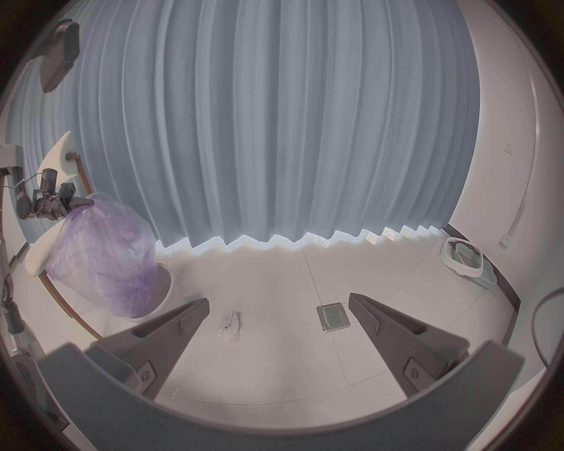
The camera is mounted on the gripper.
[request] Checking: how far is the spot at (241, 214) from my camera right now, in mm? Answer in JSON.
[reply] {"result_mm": 841}
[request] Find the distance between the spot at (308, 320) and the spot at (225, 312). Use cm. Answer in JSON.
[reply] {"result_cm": 33.3}
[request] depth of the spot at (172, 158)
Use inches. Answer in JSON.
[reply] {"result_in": 21.2}
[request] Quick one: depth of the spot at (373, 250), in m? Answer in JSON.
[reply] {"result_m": 0.884}
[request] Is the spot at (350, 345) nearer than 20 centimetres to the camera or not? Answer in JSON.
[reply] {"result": false}
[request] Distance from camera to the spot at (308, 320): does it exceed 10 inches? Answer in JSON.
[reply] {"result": true}
